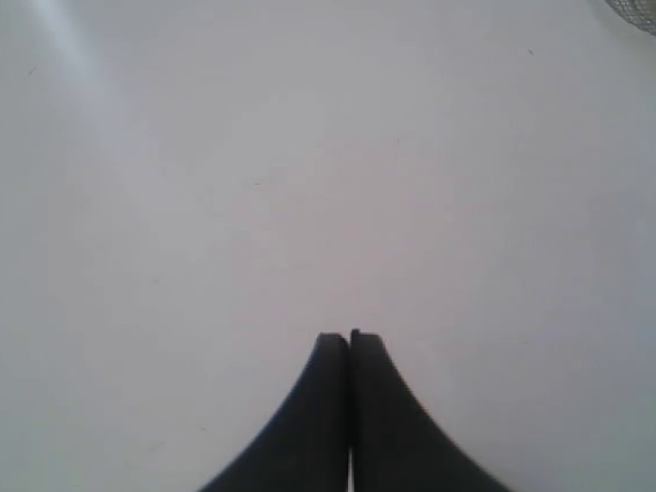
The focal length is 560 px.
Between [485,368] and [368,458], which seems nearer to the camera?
[368,458]

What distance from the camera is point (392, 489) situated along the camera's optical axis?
2.62 inches

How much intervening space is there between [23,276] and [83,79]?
7.32 inches

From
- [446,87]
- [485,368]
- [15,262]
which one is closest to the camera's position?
[485,368]

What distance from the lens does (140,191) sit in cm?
33.0

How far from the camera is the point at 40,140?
37.6cm

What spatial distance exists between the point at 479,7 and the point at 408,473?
41.8cm

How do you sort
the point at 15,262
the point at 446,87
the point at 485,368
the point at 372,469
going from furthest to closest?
1. the point at 446,87
2. the point at 15,262
3. the point at 485,368
4. the point at 372,469

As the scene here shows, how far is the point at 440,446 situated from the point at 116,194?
29.4cm

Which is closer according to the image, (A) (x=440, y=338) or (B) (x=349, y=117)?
(A) (x=440, y=338)

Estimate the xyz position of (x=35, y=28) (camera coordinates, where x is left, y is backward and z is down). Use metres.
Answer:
(0.248, -0.483, -0.185)

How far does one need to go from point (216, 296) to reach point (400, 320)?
88 mm

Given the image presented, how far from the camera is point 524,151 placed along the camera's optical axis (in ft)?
1.025

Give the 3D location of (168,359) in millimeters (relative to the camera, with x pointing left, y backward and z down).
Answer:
(70, -253, 50)

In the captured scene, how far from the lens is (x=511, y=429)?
214mm

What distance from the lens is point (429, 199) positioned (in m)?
0.297

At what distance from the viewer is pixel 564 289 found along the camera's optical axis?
0.824 feet

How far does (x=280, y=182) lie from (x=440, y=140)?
0.096 m

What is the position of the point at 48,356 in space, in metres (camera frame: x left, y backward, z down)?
(0.126, -0.263, 0.050)

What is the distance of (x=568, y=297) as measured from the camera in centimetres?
24.8

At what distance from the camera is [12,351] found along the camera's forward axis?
0.876 feet

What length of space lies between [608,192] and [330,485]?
0.868 feet
